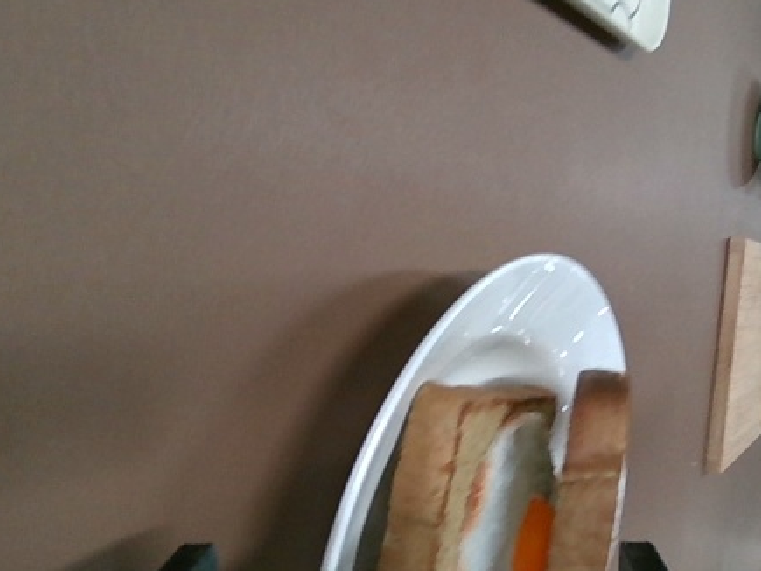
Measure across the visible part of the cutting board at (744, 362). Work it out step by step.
Real size ~ 23.3 cm
Edges: (733, 460), (758, 244)
Size in the image = sqrt((758 - 733)**2 + (460 - 244)**2) = 217 px
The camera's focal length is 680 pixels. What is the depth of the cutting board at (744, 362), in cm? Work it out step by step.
Depth = focal length * real size / size in the image = 680 * 23.3 / 217 = 73.0 cm
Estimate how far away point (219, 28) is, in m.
0.160
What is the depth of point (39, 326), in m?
0.133
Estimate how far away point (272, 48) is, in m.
0.174
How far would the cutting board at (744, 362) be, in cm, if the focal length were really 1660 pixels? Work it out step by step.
Depth = focal length * real size / size in the image = 1660 * 23.3 / 217 = 178.2 cm
